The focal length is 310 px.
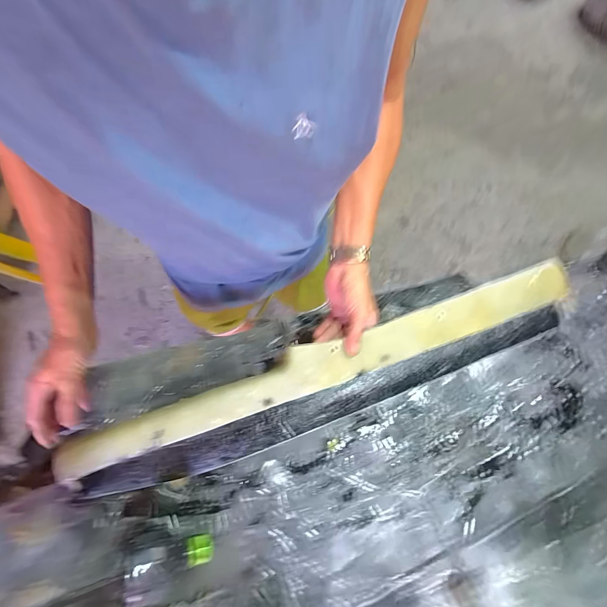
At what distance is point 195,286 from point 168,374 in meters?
0.159

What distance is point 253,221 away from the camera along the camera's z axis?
353 mm

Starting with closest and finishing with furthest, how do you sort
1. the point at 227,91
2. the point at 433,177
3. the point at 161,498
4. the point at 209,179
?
1. the point at 227,91
2. the point at 209,179
3. the point at 161,498
4. the point at 433,177

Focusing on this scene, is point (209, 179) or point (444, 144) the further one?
point (444, 144)

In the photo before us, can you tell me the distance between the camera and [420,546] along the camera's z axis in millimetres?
421

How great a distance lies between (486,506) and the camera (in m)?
0.449

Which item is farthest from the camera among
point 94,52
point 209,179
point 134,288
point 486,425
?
point 134,288

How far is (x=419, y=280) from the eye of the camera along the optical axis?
1.494 metres

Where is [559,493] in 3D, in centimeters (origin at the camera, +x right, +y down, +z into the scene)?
(37.9, 28.3, 46.6)

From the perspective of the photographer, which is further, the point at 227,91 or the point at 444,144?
the point at 444,144

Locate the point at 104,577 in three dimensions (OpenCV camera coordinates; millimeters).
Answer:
(-253, 348, 370)

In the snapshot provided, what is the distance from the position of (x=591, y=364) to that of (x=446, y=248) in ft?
3.603

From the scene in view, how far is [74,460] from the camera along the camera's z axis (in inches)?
14.41

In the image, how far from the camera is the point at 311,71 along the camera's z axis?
22.5cm

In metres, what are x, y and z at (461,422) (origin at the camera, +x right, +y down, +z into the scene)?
(0.252, 0.192, 0.500)

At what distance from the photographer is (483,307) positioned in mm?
490

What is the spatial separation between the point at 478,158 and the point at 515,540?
2065 mm

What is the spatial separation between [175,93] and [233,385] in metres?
0.335

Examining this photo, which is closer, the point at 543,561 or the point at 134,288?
the point at 543,561

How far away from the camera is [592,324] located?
1.925 feet

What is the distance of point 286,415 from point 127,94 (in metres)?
0.393

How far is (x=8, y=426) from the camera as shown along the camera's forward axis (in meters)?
1.165

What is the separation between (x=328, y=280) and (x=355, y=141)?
0.206 meters
